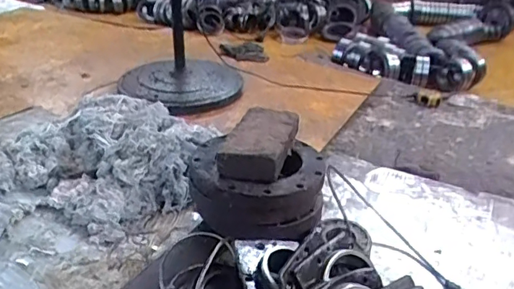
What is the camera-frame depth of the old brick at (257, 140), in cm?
94.9
